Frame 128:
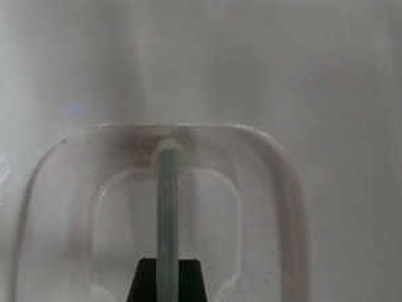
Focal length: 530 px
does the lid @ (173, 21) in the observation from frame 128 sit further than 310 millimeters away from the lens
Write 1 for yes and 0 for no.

0

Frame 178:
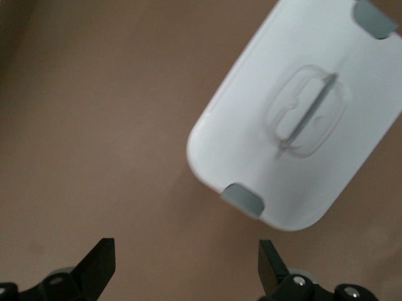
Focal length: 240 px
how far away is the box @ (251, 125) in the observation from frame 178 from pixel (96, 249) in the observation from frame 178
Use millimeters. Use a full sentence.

The estimated distance from the box @ (251, 125) in the observation from frame 178 to pixel (96, 249) in the observation from frame 178 is 266 millimeters.

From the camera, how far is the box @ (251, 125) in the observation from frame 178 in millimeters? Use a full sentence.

From where the picture was taken, the box @ (251, 125) in the observation from frame 178 is about 347 millimeters away.

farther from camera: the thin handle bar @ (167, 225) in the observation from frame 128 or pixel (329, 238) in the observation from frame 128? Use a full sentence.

As for the thin handle bar @ (167, 225) in the observation from frame 128 and pixel (329, 238) in the observation from frame 128, the farther away is pixel (329, 238) in the observation from frame 128.

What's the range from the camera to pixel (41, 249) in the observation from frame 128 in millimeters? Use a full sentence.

The distance from the camera to pixel (41, 249) in the observation from frame 128 is 184 millimeters.

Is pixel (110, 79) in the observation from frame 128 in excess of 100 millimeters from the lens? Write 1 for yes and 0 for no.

1

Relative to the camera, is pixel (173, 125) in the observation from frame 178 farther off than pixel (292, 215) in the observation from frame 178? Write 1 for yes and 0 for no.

1

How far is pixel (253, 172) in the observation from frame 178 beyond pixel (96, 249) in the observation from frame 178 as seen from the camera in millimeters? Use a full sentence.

The offset in depth of pixel (253, 172) in the observation from frame 178 relative to pixel (96, 249) in the observation from frame 178 is 224 millimeters.

